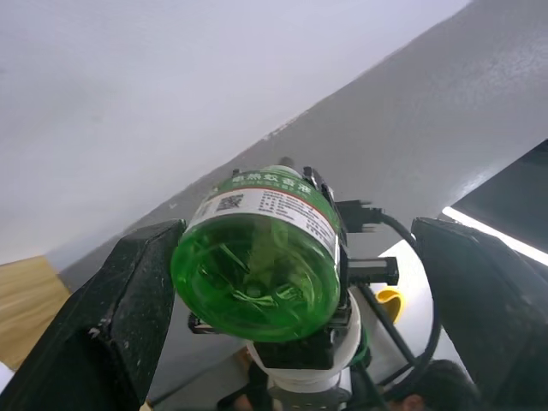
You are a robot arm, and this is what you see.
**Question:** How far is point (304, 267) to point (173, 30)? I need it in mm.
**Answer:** around 242 millimetres

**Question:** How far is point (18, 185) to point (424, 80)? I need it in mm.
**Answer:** around 777 millimetres

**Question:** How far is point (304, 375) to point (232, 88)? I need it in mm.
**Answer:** around 334 millimetres

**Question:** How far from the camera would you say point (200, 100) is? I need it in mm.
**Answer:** around 391 millimetres

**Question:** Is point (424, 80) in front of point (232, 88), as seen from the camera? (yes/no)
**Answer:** no

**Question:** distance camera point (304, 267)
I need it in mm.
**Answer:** around 77 millimetres

